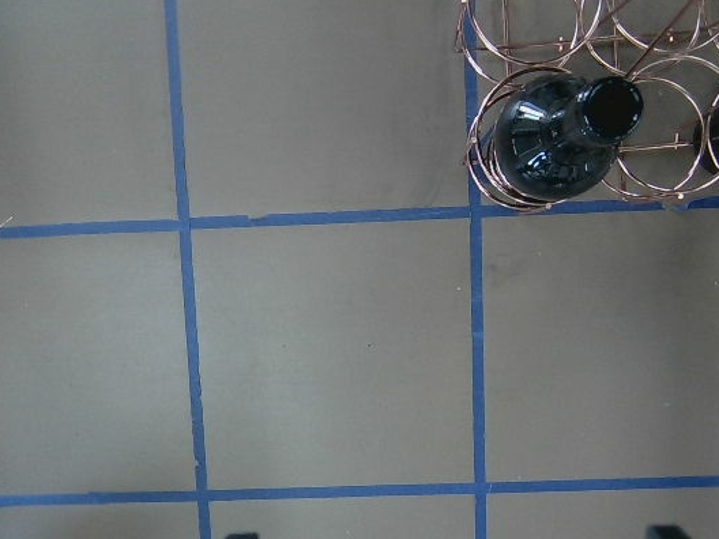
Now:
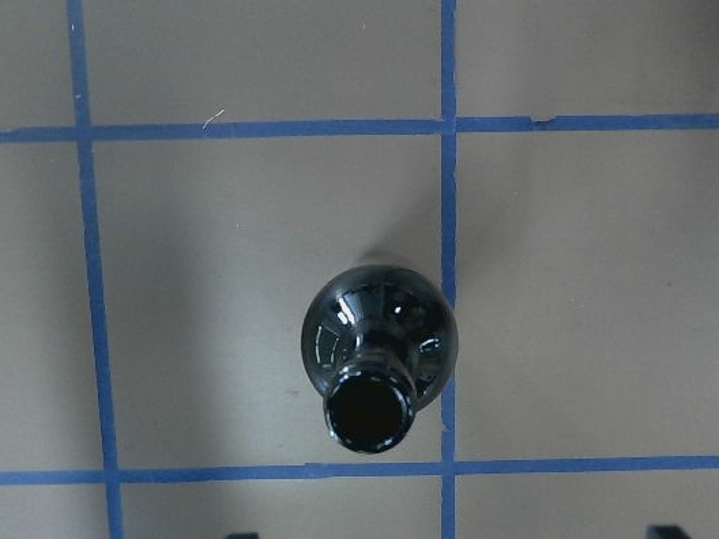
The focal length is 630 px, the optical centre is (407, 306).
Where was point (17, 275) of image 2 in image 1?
out of view
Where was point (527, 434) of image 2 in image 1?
[265, 467]
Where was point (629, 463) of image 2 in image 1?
[350, 490]
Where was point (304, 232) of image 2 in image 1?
[76, 308]
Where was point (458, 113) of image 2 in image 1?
[190, 214]
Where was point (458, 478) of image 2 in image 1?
[210, 503]
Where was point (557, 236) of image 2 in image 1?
[276, 308]
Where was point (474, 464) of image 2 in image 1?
[222, 492]
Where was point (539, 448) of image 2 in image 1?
[276, 478]
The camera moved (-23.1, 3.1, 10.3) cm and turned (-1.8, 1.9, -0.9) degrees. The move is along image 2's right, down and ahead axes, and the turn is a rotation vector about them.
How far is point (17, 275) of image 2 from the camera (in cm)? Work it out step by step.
In image 1: out of view, so can't triangulate
Depth ≈ 42.8 cm
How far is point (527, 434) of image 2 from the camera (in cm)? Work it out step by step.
In image 1: (265, 467)
Lens distortion: small
Corrected for the turn = (265, 467) rotated by (1.8, -1.9, 0.9) degrees = (242, 445)
Disparity in x = 242 - 527 = -285 px
Pixels from centre = 242 - 407 = -165 px
Depth = (focal length * move right - pixels from centre * move ahead) / disparity = (630 * (-23.1) - (-165) * 10.3) / (-285) = (-14553 - (-1699.5)) / (-285) = -12853.5 / (-285) = 45.1 cm
